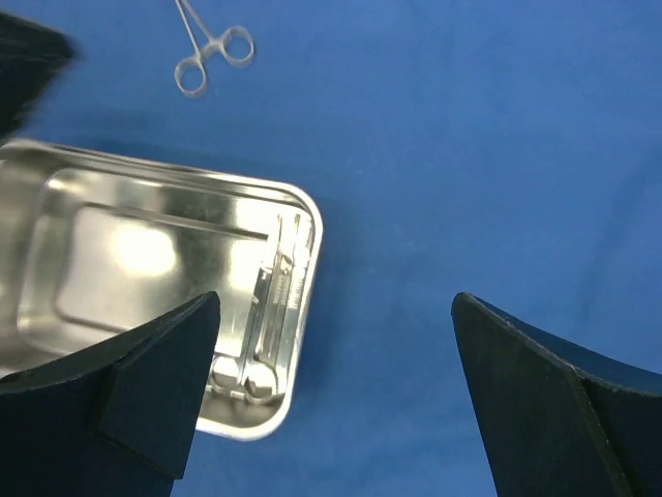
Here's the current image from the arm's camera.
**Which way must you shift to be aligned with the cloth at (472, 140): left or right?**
Right

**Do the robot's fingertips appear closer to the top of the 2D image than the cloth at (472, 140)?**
No

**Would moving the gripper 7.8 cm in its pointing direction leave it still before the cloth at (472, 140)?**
Yes

